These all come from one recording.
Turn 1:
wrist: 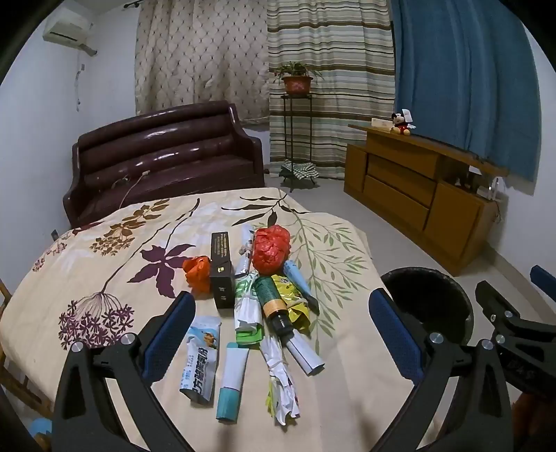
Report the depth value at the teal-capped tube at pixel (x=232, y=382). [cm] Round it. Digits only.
15
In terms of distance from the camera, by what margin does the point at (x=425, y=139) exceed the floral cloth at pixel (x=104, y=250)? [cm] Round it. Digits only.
92
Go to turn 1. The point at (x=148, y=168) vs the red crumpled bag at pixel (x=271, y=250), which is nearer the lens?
red crumpled bag at pixel (x=271, y=250)
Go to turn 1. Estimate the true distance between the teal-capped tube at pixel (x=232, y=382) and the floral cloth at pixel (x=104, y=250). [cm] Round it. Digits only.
38
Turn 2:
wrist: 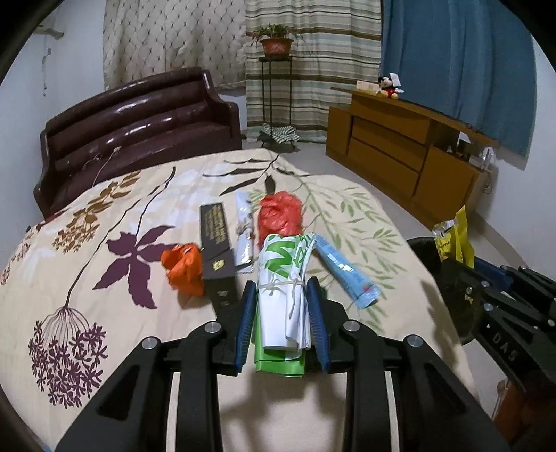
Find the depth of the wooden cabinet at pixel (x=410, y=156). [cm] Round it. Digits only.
108
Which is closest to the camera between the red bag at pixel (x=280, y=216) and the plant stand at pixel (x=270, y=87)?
red bag
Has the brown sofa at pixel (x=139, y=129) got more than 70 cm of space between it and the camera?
yes
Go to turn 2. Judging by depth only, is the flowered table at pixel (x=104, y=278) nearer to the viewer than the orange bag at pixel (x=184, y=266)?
no
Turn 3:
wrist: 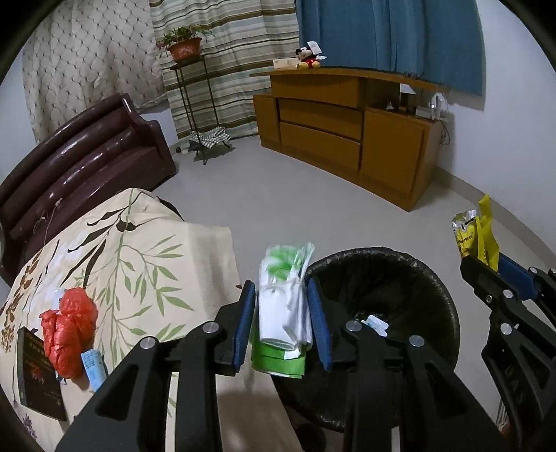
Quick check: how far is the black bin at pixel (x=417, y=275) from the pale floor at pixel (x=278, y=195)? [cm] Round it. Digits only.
106
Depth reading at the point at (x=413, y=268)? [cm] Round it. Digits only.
25
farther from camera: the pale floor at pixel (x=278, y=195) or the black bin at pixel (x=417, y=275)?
pale floor
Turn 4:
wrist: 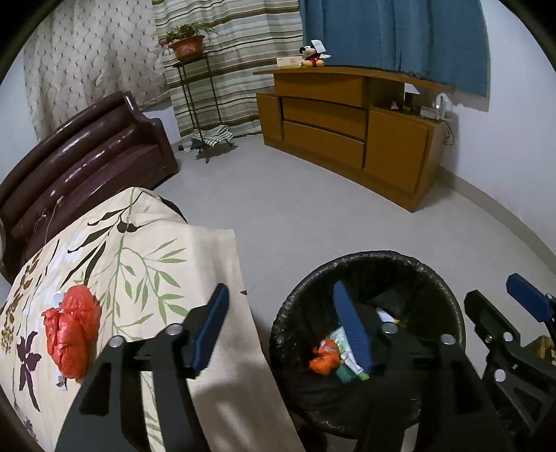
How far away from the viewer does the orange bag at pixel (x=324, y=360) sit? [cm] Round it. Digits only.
26
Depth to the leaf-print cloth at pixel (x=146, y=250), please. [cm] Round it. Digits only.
19
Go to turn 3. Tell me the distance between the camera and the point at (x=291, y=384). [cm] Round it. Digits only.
20
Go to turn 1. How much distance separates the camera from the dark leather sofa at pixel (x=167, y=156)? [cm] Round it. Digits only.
176
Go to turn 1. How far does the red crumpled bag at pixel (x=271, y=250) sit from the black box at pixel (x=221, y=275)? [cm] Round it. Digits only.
8
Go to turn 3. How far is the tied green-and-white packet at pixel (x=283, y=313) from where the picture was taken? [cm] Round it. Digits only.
10
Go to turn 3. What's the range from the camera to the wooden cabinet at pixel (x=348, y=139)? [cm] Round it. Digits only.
106
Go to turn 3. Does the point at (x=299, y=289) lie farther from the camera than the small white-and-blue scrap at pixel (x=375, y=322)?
no
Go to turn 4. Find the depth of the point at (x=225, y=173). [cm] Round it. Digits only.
151
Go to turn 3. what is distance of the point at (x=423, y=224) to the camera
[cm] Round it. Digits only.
94
